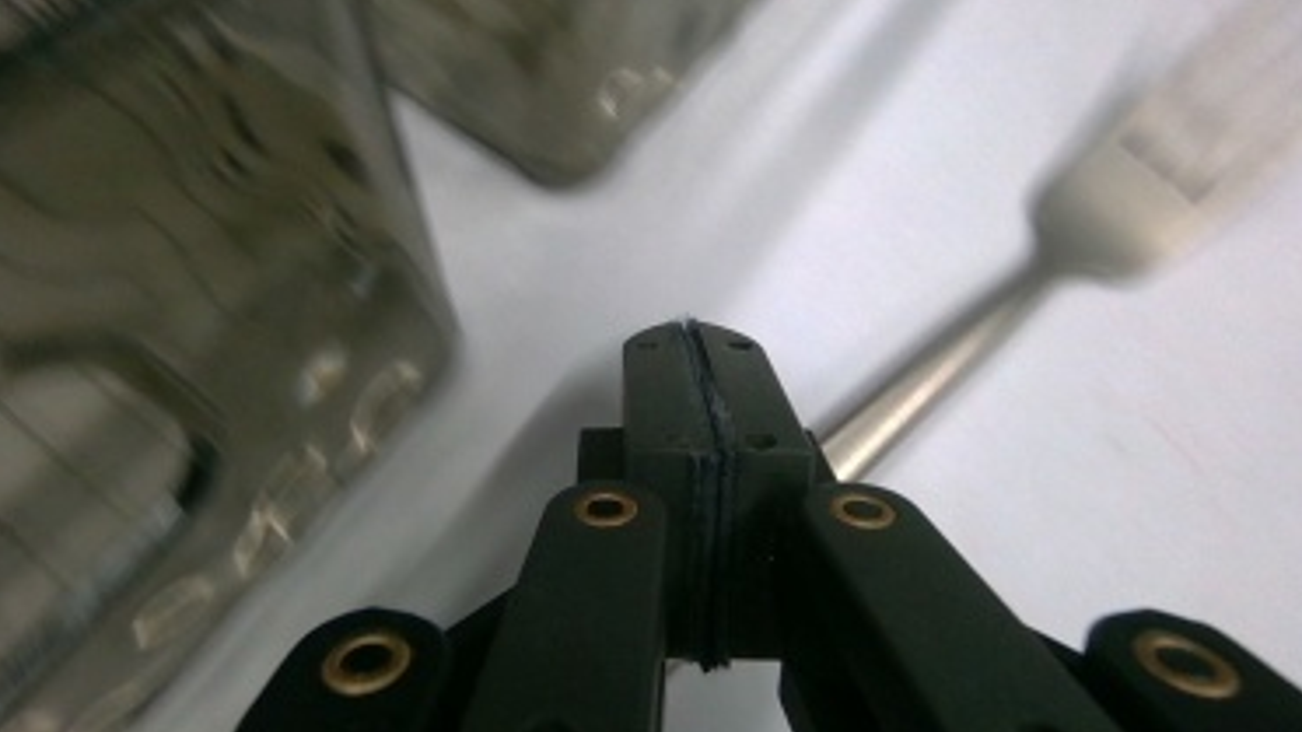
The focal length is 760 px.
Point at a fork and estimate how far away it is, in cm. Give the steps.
Position in the image: (1174, 169)
Endpoints: (1050, 179), (1133, 274)
Size in the image = √((1133 - 1050)² + (274 - 179)²) = 126 px
True size ≈ 2.1 cm
Depth = focal length × true size / size in the image = 760 × 2.1 / 126 = 12.7 cm
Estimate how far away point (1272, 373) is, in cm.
11.8
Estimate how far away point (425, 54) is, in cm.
11.8
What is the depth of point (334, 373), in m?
0.087
